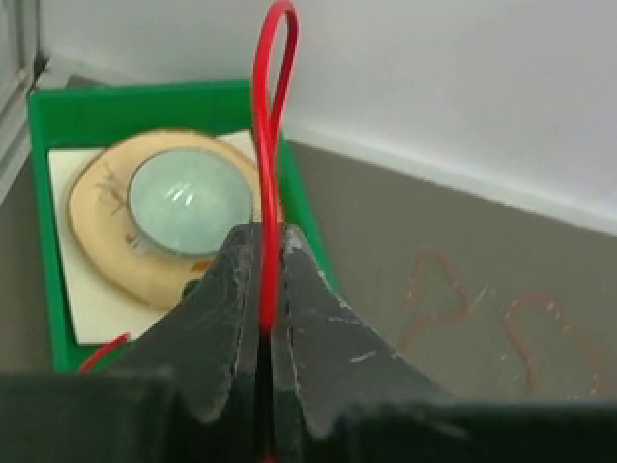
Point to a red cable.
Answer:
(277, 74)

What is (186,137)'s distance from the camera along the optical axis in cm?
76.4

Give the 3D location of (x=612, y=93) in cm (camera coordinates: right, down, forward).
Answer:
(30.8, -14.0, 79.0)

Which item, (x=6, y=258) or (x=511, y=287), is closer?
(x=6, y=258)

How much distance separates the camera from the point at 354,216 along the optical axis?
831 mm

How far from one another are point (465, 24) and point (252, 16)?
216mm

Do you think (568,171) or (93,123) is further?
(568,171)

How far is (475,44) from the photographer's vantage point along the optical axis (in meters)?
0.77

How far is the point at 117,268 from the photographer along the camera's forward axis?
0.69 meters

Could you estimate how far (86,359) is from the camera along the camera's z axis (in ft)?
2.17

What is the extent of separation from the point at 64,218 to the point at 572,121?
1.740 feet

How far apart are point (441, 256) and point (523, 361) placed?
0.13 m

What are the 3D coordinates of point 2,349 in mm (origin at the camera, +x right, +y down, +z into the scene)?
(-261, 100, 658)

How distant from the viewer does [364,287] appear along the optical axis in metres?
0.78

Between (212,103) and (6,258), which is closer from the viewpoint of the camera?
(6,258)

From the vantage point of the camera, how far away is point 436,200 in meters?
0.87

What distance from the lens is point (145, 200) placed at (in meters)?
0.69

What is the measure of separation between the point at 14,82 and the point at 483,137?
53.1 centimetres
